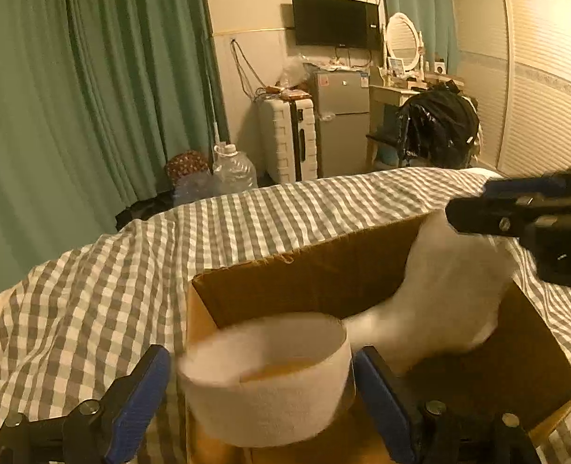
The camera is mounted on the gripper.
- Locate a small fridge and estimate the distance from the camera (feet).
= (343,121), 6 feet
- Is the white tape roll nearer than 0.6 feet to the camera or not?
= Yes
